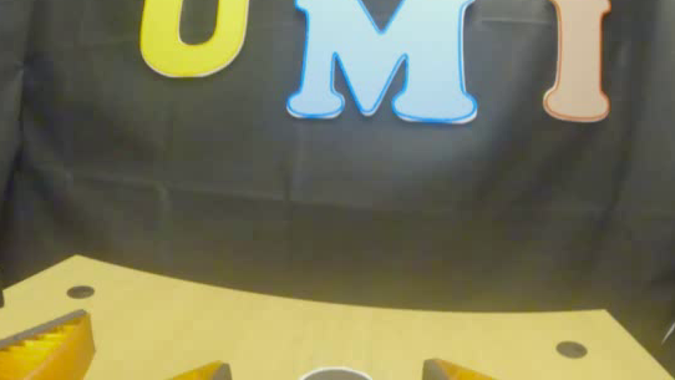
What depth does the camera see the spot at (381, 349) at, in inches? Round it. Estimated at 21 in.
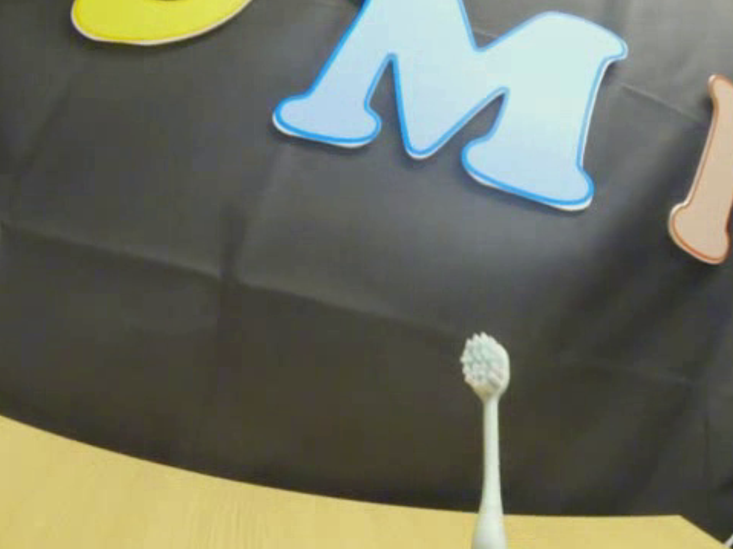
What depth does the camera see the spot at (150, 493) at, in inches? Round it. Estimated at 15 in.
